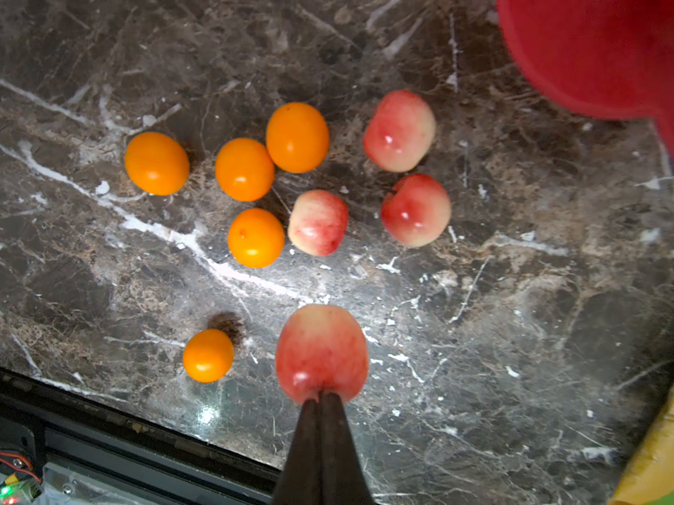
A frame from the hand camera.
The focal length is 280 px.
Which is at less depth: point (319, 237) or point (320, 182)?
point (319, 237)

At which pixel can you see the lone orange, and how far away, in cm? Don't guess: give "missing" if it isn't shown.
(207, 354), 18 cm

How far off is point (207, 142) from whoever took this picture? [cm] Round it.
17

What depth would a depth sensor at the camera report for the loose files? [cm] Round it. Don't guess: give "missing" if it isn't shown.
missing

